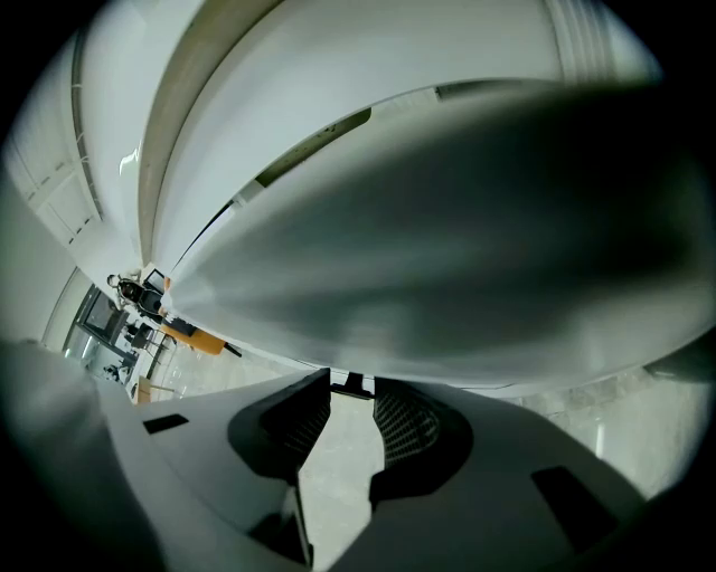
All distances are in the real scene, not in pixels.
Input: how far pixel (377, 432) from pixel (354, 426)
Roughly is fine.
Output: Roughly 9 cm in a straight line.
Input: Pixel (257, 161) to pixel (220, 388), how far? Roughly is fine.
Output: Close to 142 cm.
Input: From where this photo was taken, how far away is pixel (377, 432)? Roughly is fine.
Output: 48 cm from the camera.
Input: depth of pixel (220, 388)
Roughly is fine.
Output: The depth is 90 cm.
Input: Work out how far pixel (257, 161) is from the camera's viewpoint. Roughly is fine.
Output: About 10 cm.
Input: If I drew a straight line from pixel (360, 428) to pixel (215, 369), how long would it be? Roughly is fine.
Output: Looks like 126 cm.
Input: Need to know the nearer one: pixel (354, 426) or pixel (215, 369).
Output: I'd say pixel (354, 426).
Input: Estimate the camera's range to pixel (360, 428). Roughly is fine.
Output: Close to 50 cm.
